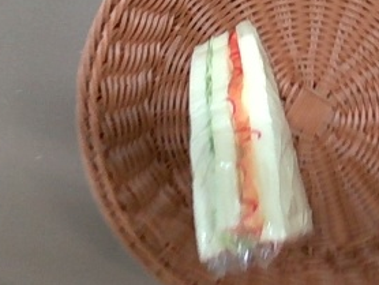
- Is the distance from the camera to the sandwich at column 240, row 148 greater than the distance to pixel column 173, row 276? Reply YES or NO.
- NO.
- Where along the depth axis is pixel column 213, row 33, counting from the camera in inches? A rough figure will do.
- It's 14 inches away.
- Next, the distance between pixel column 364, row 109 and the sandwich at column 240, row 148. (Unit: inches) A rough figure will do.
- Close to 4 inches.
